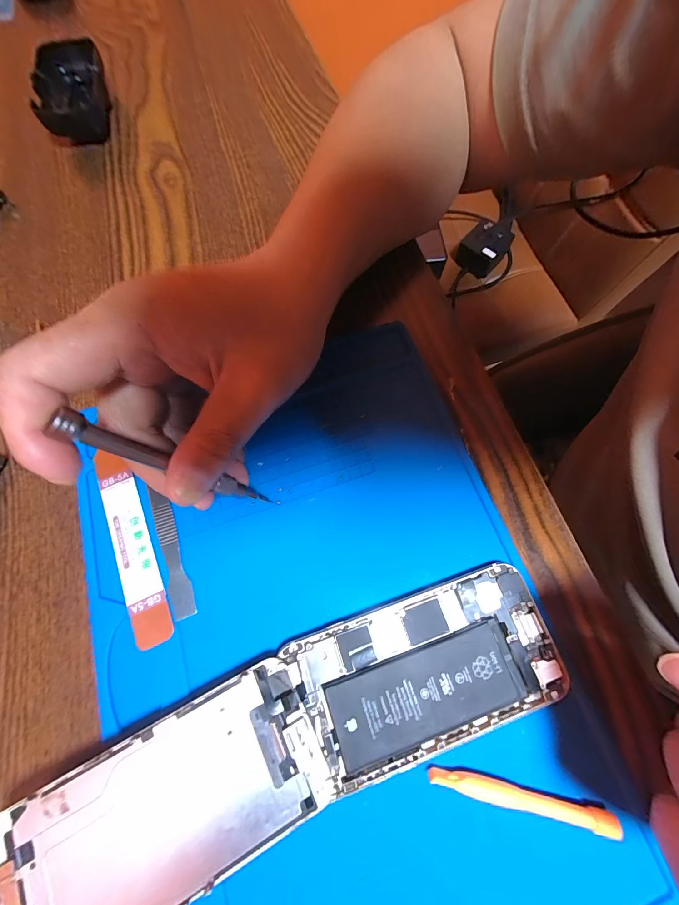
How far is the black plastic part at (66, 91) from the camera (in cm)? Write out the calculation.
Edge pixels: (77, 38), (77, 145)
Real size across the line of sight ≈ 9.8 cm
Size in pixels = 145 − 38 = 107 px
Focal length ≈ 310 px
Depth = focal length × real size ÷ size in pixels = 310 × 9.8 ÷ 107 = 28.4 cm
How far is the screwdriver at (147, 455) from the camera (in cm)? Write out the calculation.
Edge pixels: (57, 413), (271, 503)
Real size across the line of sight ≈ 10.9 cm
Size in pixels = √((271 − 57)² + (503 − 413)²) = 232 px
Depth = focal length × real size ÷ size in pixels = 310 × 10.9 ÷ 232 = 14.6 cm
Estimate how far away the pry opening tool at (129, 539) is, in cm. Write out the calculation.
Edge pixels: (110, 455), (158, 645)
Real size across the line of sight ≈ 11.1 cm
Size in pixels = √((158 − 110)² + (645 − 455)²) = 196 px
Depth = focal length × real size ÷ size in pixels = 310 × 11.1 ÷ 196 = 17.6 cm
